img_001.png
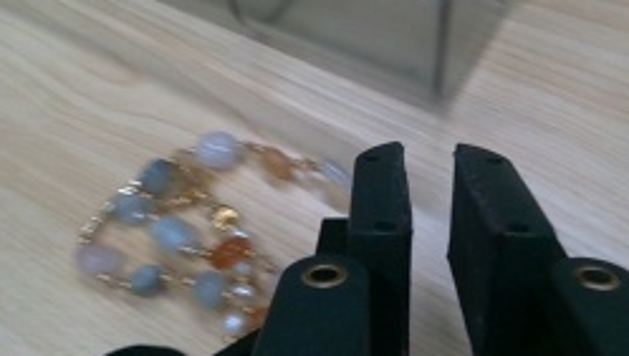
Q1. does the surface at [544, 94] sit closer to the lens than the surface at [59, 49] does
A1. yes

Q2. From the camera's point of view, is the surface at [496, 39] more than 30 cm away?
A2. no

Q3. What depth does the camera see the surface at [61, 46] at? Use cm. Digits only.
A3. 17.6

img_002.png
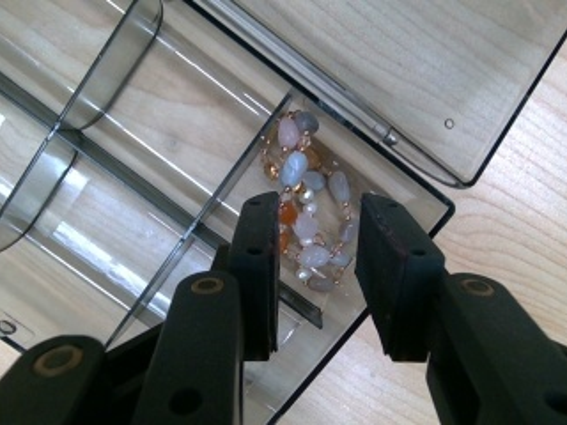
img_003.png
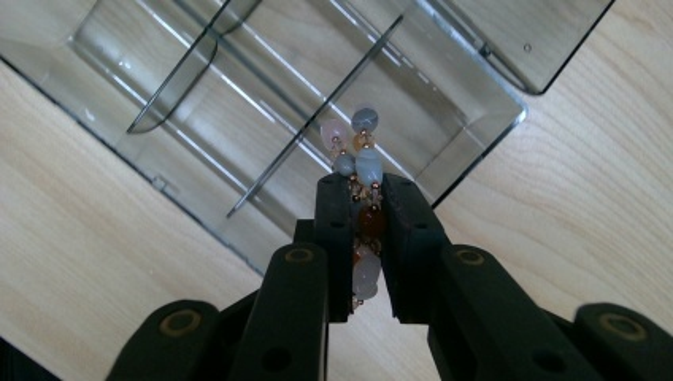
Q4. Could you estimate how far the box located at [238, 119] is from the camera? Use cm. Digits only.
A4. 17.8

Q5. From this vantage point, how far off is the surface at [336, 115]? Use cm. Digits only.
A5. 17.6

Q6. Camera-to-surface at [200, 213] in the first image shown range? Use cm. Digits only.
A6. 14.0

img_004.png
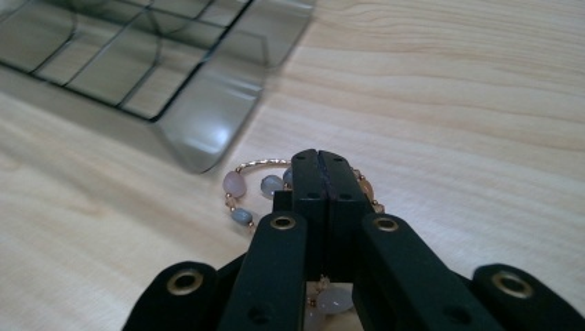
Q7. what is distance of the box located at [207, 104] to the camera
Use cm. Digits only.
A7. 9.9

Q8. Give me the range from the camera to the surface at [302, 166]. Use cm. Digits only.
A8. 9.4

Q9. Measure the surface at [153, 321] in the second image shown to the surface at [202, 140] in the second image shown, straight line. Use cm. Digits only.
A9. 8.3

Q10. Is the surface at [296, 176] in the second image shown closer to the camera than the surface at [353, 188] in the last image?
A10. no

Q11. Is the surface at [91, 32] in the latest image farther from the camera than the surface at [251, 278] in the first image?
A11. yes

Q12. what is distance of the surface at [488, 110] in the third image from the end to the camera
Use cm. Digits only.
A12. 15.2

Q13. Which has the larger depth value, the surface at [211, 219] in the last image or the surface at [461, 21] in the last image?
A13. surface at [461, 21] in the last image

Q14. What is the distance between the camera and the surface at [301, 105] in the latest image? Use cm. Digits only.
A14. 13.8

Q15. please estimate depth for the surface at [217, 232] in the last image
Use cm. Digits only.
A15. 11.2

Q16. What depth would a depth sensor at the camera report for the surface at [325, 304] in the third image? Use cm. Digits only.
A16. 6.0

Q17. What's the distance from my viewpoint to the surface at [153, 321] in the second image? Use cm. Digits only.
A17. 17.1

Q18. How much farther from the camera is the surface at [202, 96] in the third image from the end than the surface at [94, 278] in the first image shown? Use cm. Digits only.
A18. 2.0

